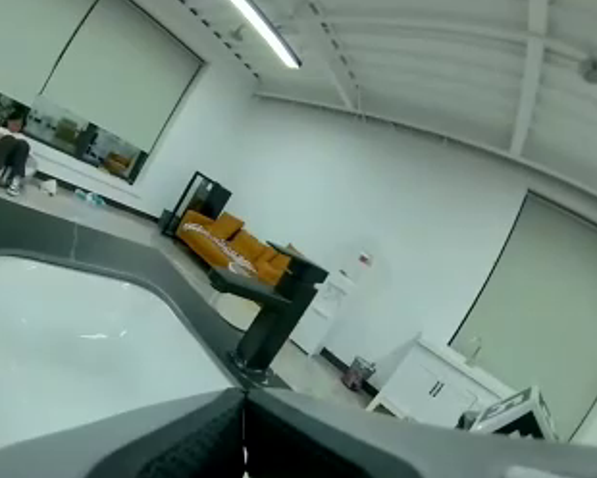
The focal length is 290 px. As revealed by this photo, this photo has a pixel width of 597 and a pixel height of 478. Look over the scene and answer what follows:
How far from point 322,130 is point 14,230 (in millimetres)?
4010

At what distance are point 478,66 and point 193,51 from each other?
3636 mm

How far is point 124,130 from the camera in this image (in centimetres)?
353.2

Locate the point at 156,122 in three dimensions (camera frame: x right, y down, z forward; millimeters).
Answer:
(-2051, -1772, 3849)

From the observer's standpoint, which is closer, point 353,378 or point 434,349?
point 434,349

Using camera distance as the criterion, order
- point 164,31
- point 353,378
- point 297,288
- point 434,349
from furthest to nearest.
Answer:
point 164,31 > point 353,378 > point 434,349 > point 297,288

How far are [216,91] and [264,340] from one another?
15.386 feet

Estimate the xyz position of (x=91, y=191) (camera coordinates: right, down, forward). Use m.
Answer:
(-2.846, -0.690, 3.403)

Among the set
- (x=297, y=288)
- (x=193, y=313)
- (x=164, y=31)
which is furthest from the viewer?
(x=164, y=31)

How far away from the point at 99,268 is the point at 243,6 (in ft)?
9.379

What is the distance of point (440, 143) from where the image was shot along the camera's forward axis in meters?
3.196

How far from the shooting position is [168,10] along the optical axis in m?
3.096

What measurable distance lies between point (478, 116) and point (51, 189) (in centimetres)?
472.0

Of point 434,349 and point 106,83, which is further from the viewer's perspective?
point 106,83

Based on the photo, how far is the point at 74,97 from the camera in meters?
2.843

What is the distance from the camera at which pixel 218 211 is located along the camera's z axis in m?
4.329

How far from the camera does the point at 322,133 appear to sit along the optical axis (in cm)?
393.3

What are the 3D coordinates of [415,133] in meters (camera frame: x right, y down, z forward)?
(1.402, -1.234, 3.359)

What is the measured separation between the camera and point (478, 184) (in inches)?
115.25

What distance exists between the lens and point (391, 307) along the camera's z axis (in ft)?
9.757

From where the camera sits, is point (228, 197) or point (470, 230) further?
point (228, 197)

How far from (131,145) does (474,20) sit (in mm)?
4205

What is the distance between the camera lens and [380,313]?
3004 mm
